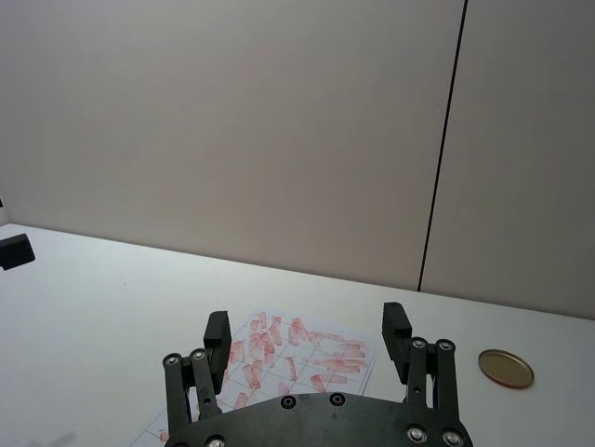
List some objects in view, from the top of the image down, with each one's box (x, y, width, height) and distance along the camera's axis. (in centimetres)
white paper sheet: [130, 311, 248, 136], 50.3 cm
gold metal lid: [479, 349, 56, 40], 48.2 cm

